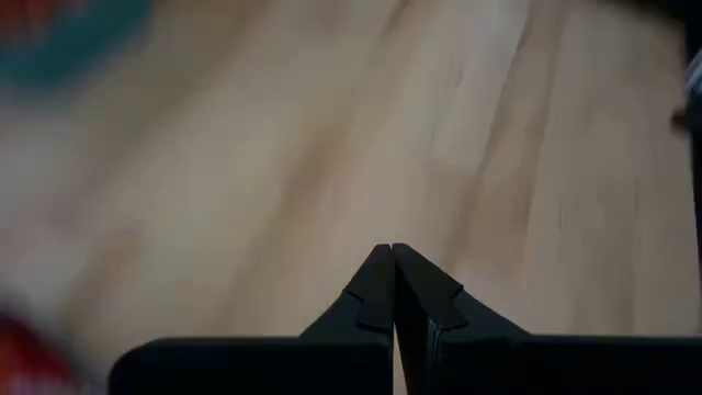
Question: What's the depth to the spot at (547, 106)? Give it in millimeters.
Answer: Approximately 377 millimetres.

Question: If you measured from the camera, how much farther would the spot at (475, 128) be than the spot at (162, 137)? Give it in millimeters.
Answer: Approximately 50 millimetres.

Question: How far is the spot at (475, 128) to the spot at (274, 102)? Give it in millimeters.
Answer: Approximately 194 millimetres.

Question: Check whether the distance from the camera to the spot at (597, 286) exceeds 500 millimetres. Yes or no?
Answer: No.

Question: What is the distance between the camera and the spot at (274, 102)? Give it in millimeters.
Answer: Approximately 330 millimetres.

